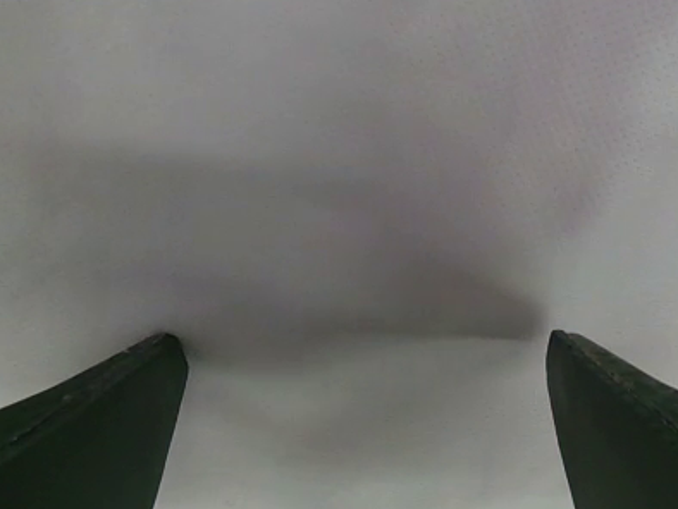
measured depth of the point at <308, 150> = 13.8 centimeters
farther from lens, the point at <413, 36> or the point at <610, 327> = the point at <610, 327>
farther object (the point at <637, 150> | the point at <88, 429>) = the point at <637, 150>
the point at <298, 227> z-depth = 14.4 centimeters
